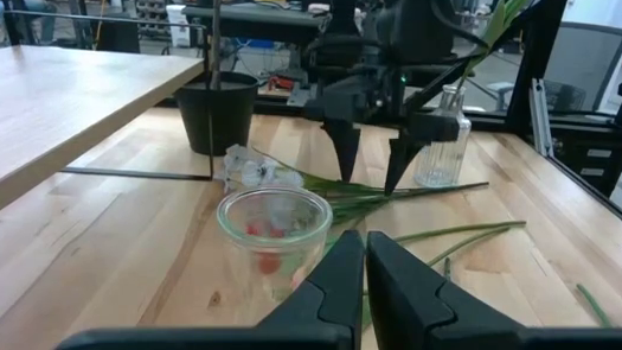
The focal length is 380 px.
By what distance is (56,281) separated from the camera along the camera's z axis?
0.31m

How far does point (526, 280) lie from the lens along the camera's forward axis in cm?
33.4

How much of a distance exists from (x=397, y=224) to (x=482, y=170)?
0.735 feet

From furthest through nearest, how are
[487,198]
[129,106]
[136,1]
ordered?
[136,1] → [487,198] → [129,106]

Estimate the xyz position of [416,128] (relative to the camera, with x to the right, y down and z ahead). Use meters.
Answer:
(0.109, -0.048, 0.393)

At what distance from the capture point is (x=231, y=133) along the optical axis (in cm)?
54.1

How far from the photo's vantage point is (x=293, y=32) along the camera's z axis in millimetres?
1009

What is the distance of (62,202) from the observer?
41.0 cm

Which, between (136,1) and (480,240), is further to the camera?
(136,1)

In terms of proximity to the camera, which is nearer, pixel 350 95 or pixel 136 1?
pixel 350 95

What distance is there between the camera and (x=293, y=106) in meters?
0.72

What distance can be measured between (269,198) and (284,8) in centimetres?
106.3

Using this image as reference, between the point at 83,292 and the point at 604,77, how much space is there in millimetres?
2454

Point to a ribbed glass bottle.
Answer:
(440, 147)

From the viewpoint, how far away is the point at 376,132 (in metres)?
0.66

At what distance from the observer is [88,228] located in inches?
14.66

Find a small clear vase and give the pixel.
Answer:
[274,220]

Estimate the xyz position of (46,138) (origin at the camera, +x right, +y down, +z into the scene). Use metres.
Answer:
(-0.135, -0.019, 0.201)

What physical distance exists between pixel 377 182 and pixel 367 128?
0.668 ft
